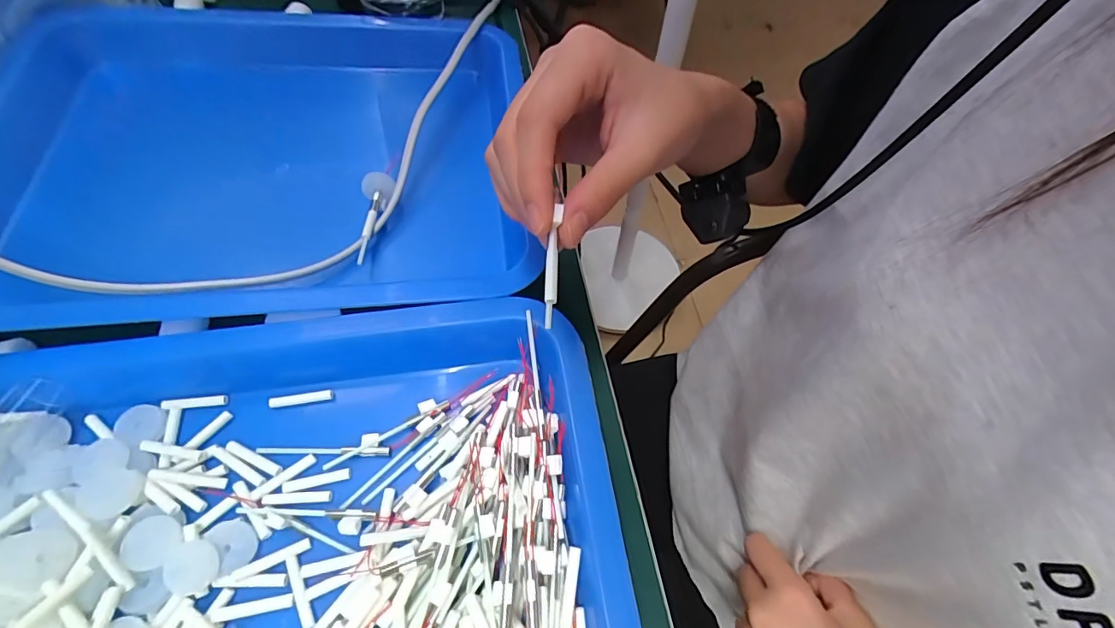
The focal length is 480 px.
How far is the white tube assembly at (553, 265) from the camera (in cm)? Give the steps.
Edges: (557, 202), (547, 328)
True size ≈ 4.9 cm
Size in the image = √((557 − 547)² + (328 − 202)²) = 126 px
Distance from the camera = focal length × true size ÷ size in the image = 480 × 4.9 ÷ 126 = 18.7 cm
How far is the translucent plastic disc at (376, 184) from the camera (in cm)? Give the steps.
Edges: (360, 185), (395, 185)
True size ≈ 2.2 cm
Size in the image = 395 − 360 = 35 px
Distance from the camera = focal length × true size ÷ size in the image = 480 × 2.2 ÷ 35 = 30.2 cm
